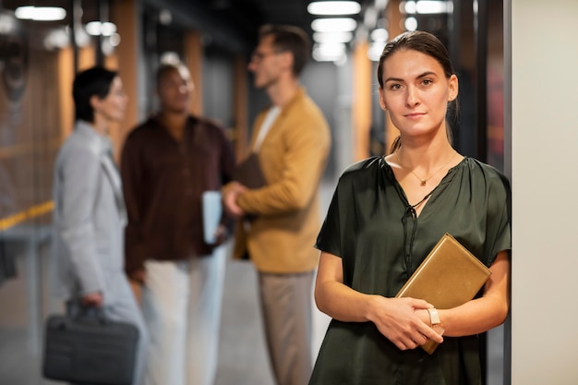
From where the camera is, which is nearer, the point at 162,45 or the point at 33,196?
the point at 33,196

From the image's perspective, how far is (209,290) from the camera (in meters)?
4.38

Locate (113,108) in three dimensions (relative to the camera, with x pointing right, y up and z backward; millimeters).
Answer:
(-782, 373, -3797)

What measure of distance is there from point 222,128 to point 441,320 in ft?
9.60

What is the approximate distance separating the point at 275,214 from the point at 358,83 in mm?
11687

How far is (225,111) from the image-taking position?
1577cm

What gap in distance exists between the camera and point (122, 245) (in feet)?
12.6

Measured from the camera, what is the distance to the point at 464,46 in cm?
385

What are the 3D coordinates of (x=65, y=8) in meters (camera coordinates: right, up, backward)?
(-1.35, 1.11, -5.16)

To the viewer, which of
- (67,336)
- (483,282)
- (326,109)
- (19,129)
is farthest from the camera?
(326,109)

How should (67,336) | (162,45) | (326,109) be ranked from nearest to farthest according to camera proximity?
1. (67,336)
2. (162,45)
3. (326,109)

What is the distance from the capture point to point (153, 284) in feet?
13.8

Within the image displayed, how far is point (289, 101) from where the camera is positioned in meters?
3.78

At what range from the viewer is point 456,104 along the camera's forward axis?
1.90 m

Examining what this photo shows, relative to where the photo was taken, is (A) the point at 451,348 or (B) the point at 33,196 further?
(B) the point at 33,196

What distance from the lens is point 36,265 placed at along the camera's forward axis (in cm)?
468

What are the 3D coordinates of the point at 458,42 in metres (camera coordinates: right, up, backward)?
(0.75, 0.67, -3.79)

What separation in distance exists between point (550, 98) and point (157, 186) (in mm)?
2710

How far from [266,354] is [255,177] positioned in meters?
2.09

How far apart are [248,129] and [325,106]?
365 cm

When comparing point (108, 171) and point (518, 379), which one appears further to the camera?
point (108, 171)

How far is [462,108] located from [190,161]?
2.43 m

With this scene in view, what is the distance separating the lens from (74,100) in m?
3.82
